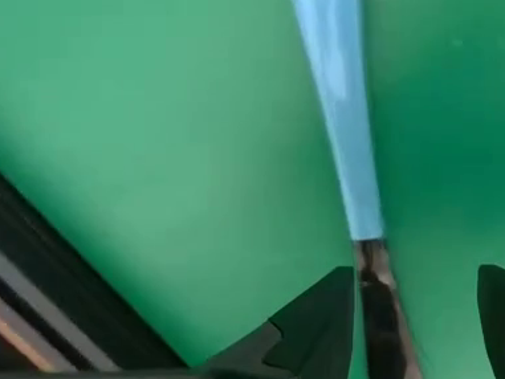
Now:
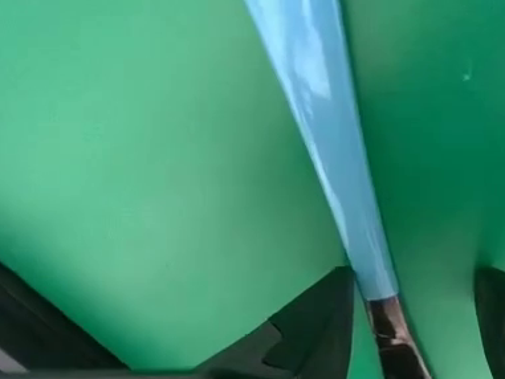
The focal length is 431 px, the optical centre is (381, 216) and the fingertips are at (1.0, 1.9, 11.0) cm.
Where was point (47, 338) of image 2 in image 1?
[63, 273]
